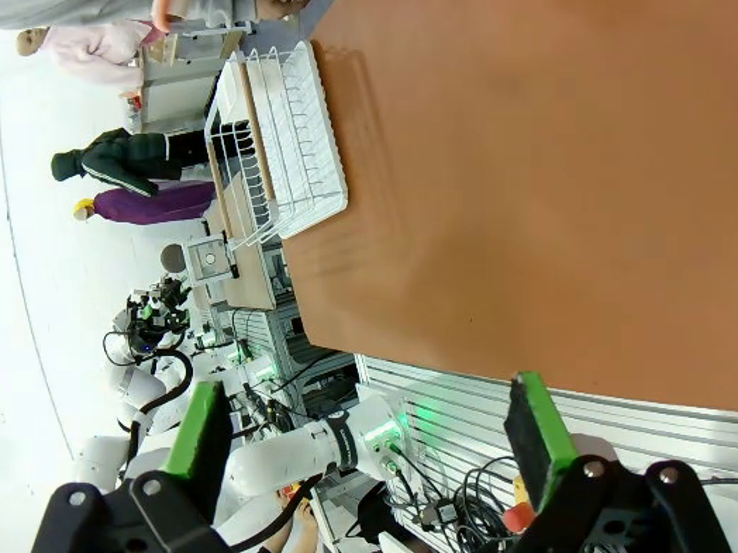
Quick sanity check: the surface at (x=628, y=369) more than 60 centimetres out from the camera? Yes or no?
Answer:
No.
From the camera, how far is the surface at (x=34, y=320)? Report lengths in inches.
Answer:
About 172.5 inches.
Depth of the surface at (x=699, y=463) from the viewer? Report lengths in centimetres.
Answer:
About 45.0 centimetres.
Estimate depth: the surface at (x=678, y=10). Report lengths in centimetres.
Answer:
About 28.7 centimetres.
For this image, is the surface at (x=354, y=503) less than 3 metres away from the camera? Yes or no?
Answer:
Yes.
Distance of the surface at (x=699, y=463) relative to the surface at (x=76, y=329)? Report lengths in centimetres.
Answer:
About 532.6 centimetres.
